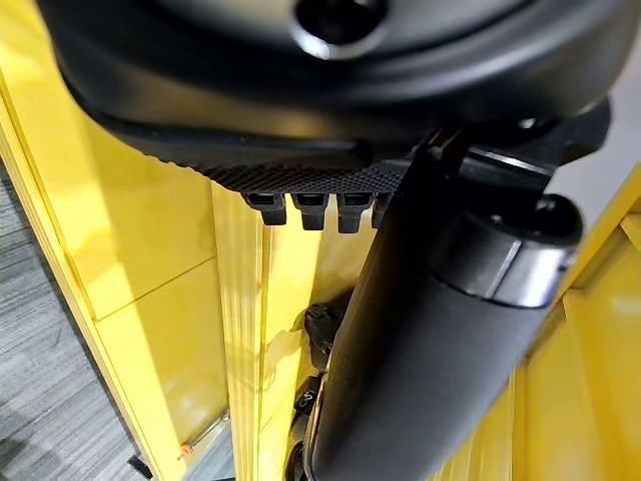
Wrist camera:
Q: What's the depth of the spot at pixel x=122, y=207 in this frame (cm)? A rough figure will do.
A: I'd say 58 centimeters.
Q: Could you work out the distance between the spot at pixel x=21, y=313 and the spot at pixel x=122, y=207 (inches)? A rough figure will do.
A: Straight line: 14 inches.
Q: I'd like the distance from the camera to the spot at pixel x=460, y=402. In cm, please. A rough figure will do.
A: Approximately 8 centimeters.
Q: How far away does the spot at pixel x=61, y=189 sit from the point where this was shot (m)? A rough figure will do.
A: The depth is 0.49 meters.
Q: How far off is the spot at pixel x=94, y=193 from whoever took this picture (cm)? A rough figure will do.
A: The camera is 53 centimeters from the spot at pixel x=94, y=193.
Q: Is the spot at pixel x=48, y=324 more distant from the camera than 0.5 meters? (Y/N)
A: Y
